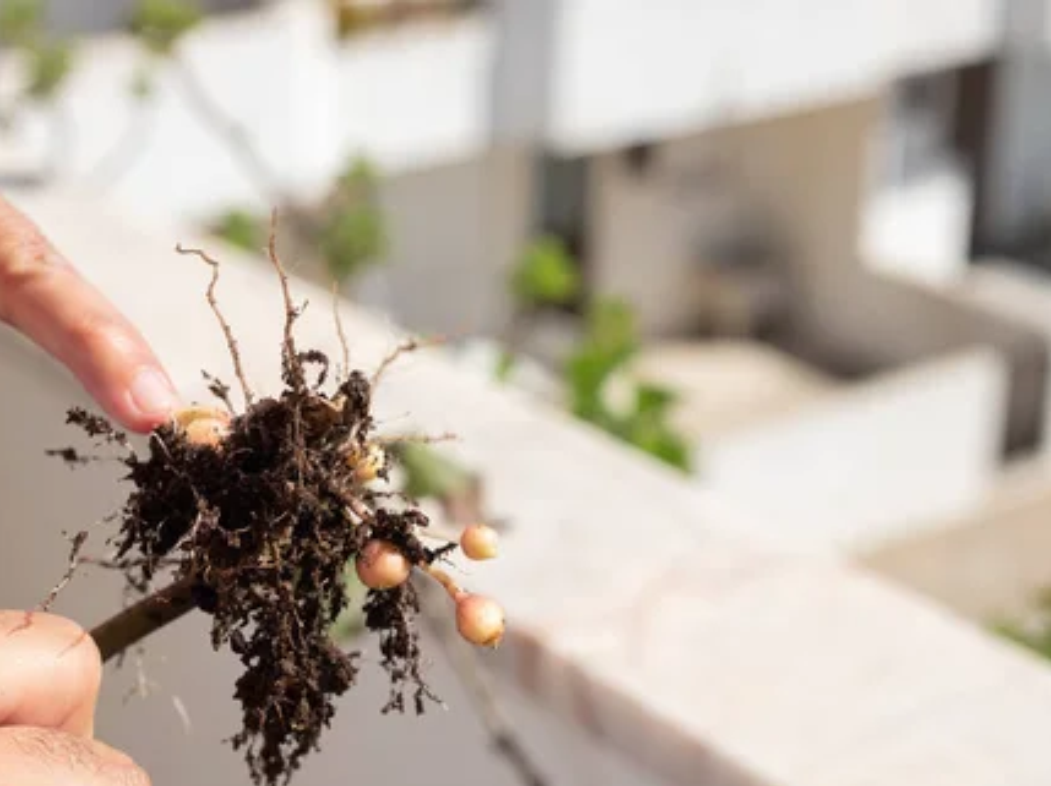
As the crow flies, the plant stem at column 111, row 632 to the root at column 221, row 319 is 87 millimeters.
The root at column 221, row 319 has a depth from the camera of 695 millimeters.
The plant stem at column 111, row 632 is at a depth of 669 millimeters.
